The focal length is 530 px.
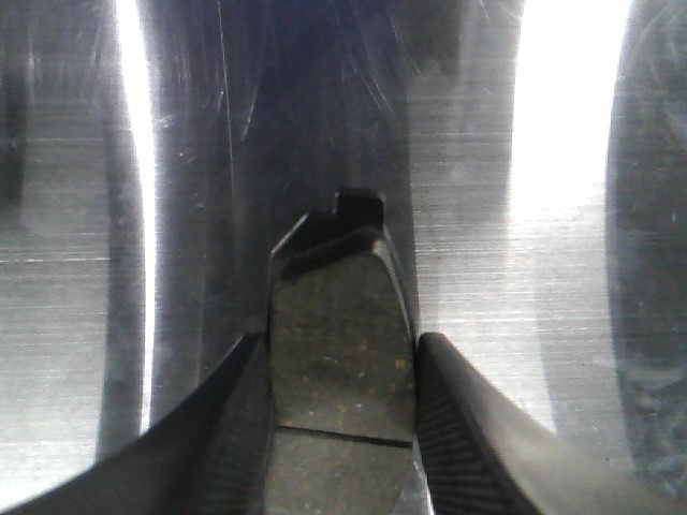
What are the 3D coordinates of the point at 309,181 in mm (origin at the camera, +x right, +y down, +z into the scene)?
(-9, -17, 154)

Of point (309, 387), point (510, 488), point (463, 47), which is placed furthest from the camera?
point (463, 47)

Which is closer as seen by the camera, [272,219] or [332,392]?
[332,392]

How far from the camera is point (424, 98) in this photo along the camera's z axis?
0.502ft

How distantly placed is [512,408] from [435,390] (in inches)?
0.87

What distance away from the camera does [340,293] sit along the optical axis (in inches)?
4.33

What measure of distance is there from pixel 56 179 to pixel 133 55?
0.136 feet

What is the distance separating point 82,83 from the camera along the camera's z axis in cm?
14.9

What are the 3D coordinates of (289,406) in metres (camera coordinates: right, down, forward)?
(-0.011, 0.036, 0.116)

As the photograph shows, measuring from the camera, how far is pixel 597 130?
0.155 m

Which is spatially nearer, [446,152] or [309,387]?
[309,387]

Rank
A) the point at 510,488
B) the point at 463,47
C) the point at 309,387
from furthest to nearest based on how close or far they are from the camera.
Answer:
the point at 463,47
the point at 309,387
the point at 510,488

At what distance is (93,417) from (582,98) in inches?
6.66

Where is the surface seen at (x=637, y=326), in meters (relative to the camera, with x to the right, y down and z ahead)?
(0.088, 0.026, 0.160)

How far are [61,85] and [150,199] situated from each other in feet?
0.129

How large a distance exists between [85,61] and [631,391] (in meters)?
0.185

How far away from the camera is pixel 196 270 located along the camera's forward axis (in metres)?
0.157

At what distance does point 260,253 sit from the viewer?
0.156 m

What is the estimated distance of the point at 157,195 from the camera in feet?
0.503

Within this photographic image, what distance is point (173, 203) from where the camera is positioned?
0.154m

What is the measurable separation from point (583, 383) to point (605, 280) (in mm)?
32

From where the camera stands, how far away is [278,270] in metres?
0.115

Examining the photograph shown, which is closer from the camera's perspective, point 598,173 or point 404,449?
point 404,449
